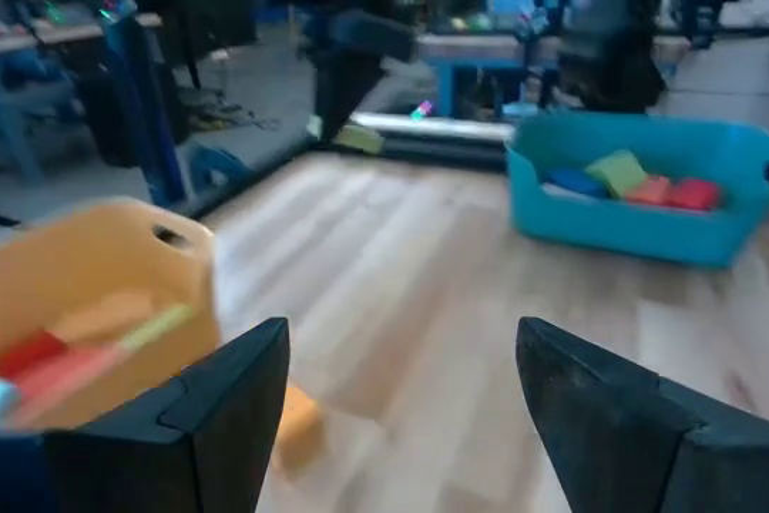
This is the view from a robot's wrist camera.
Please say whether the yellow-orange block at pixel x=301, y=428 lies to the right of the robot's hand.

no

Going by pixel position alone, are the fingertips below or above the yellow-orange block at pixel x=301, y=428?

above

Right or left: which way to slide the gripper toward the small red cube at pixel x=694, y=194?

right

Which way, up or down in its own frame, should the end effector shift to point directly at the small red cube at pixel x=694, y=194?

down

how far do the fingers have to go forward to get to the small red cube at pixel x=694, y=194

31.3cm

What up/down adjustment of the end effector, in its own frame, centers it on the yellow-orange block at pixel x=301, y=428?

down: 10.3cm

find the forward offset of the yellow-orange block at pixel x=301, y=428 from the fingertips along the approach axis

9.3cm

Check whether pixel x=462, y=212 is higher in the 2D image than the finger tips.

yes

